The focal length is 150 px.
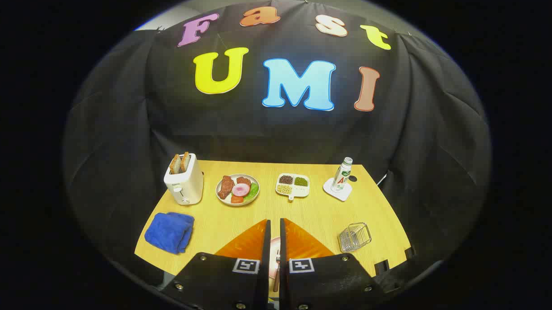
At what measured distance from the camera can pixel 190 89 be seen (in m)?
0.564

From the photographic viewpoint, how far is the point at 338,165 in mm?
881

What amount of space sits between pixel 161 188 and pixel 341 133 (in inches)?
51.04

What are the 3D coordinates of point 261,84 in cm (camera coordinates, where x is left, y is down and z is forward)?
(7.1, -38.0, 60.0)

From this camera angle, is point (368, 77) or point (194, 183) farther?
point (368, 77)

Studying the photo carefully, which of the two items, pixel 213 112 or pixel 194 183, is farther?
pixel 213 112

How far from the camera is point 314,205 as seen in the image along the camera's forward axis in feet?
1.888

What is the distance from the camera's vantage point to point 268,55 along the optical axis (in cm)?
51.2

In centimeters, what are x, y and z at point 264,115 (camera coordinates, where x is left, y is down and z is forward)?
(5.6, -22.3, 69.1)

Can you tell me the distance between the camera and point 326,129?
750 mm

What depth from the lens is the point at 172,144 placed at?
0.732 metres

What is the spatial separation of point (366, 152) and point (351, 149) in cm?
13.7

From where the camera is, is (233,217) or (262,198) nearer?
(233,217)

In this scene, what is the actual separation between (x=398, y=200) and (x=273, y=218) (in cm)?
85.4

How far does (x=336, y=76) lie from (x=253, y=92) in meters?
0.430

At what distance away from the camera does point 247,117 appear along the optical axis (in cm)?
68.9

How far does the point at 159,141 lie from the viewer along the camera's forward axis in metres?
0.704
